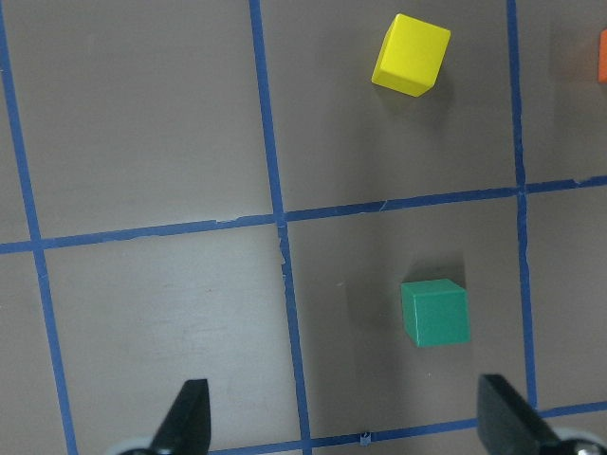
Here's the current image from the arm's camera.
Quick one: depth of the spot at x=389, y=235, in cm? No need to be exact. 44
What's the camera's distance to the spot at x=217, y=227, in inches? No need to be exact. 17
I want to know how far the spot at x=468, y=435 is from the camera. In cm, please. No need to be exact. 46
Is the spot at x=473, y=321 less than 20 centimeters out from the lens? no
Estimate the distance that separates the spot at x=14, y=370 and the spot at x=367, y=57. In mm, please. 467
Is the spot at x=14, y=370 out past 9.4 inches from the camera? yes
